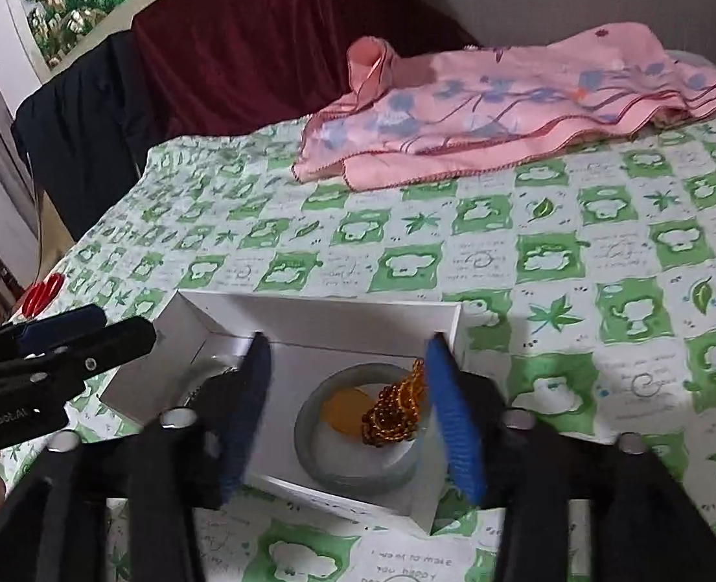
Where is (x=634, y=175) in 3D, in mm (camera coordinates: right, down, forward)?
(218, -83, 248)

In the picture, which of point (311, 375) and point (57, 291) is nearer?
point (311, 375)

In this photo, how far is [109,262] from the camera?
43.0 cm

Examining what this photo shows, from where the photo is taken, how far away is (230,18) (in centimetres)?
47.0

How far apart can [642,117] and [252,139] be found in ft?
1.637

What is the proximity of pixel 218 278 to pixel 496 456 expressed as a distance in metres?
0.298

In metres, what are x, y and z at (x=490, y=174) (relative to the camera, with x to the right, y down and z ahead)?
(0.111, -0.095, 0.309)

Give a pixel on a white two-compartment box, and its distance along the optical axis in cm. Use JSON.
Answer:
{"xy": [326, 317], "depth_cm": 20.9}

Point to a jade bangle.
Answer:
(352,472)

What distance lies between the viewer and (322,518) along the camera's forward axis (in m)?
0.162

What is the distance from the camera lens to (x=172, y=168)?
62.1 cm

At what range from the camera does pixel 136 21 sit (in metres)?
0.510

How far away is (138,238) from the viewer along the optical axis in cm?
44.8

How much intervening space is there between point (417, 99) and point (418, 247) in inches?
9.22

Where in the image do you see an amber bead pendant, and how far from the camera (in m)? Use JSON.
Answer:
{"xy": [394, 407], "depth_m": 0.170}

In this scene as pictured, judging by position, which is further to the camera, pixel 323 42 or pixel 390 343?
pixel 323 42

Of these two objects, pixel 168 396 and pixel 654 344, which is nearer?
pixel 654 344

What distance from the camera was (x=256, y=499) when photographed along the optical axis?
17.6 cm

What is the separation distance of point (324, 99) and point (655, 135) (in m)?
0.425

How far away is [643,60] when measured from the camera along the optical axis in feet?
1.240
